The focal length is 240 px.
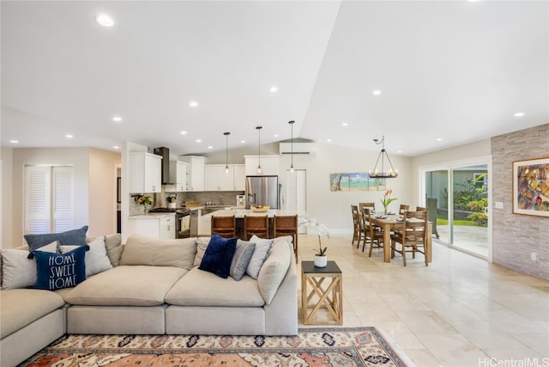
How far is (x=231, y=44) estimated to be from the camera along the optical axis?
2342 millimetres

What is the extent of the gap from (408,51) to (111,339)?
4076mm

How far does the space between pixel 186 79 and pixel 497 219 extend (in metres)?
5.80

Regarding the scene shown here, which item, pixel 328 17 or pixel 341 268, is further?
pixel 341 268

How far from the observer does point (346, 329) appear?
98.2 inches

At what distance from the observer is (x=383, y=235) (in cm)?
513

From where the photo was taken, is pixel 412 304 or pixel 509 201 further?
pixel 509 201

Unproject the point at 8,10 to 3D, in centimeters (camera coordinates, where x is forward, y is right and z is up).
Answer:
(169, -186, 121)

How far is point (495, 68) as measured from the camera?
2.47 metres

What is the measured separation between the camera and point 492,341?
228 cm

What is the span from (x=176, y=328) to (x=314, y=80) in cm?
340

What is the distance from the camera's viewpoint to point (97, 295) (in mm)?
2342

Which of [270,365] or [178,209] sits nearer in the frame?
[270,365]

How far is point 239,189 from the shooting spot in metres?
7.64

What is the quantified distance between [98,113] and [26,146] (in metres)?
3.74

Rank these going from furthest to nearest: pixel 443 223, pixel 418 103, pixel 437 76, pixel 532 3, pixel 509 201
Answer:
pixel 443 223 → pixel 509 201 → pixel 418 103 → pixel 437 76 → pixel 532 3

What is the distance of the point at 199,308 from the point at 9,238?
6190 millimetres

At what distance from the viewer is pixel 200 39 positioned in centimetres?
221

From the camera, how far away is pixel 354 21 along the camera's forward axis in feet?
7.12

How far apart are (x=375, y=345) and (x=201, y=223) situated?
5.81 metres

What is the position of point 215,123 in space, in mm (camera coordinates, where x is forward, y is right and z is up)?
(4871, -1184, 1210)

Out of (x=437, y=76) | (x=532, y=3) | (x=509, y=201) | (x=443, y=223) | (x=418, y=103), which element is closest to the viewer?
(x=532, y=3)

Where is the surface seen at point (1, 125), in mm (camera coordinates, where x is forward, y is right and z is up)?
(3850, -4350, 929)
